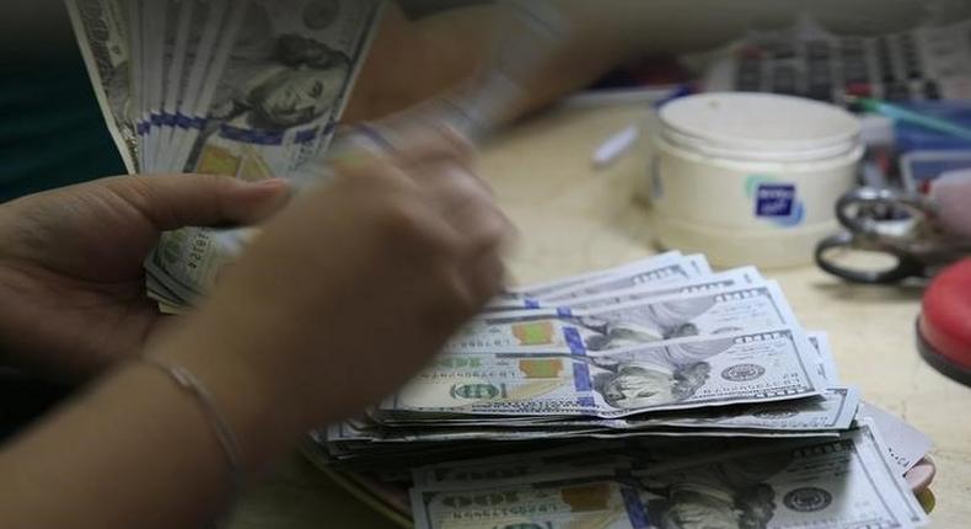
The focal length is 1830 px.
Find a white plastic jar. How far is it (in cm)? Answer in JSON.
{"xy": [751, 176], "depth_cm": 84.8}
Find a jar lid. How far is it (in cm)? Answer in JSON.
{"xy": [760, 124], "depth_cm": 88.4}
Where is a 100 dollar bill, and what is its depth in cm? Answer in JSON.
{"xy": [618, 379], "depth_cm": 67.4}
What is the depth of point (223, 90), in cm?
74.7
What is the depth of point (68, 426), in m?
0.537
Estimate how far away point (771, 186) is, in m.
0.849
